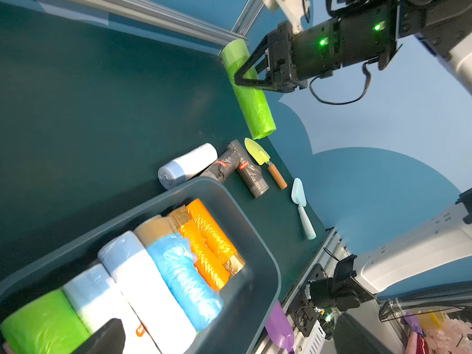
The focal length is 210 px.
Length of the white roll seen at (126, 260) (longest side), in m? About 0.144 m
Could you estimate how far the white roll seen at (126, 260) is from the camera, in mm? About 239 mm
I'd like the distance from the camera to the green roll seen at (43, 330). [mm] About 178 mm
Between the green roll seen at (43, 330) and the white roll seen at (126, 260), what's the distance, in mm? About 84 mm
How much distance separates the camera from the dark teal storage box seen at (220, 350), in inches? About 12.6 in
